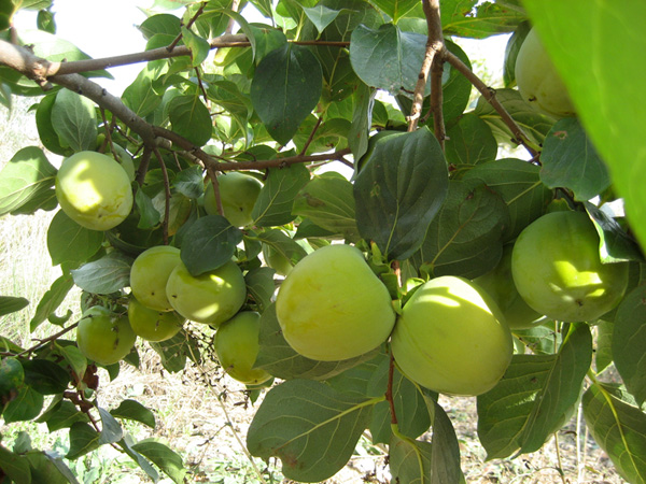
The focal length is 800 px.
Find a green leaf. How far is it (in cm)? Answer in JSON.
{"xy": [534, 397], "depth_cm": 55.9}
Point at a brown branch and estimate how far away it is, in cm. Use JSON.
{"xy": [492, 101], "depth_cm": 50.0}
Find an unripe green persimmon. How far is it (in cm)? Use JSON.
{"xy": [452, 338], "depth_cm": 42.2}
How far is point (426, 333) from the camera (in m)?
0.426
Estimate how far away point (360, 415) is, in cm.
55.5
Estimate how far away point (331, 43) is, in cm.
60.2
